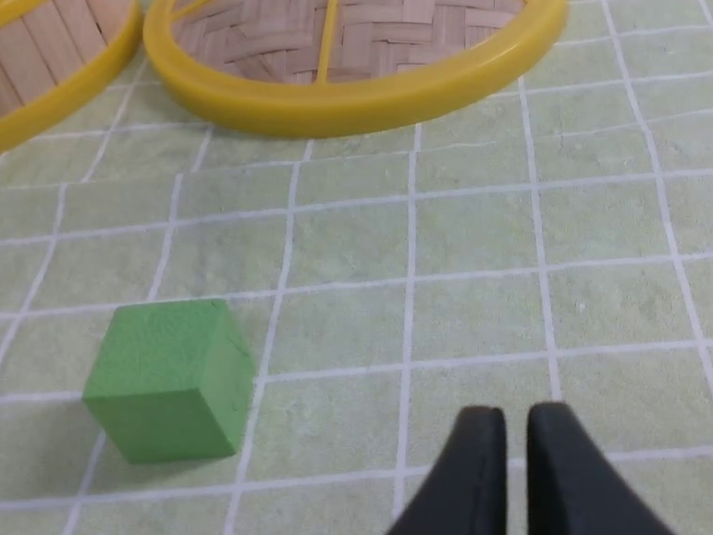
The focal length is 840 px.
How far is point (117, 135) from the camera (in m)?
0.41
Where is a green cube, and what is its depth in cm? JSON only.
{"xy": [166, 395], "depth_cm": 24.0}
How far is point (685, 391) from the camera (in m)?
0.26
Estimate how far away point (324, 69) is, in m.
0.39
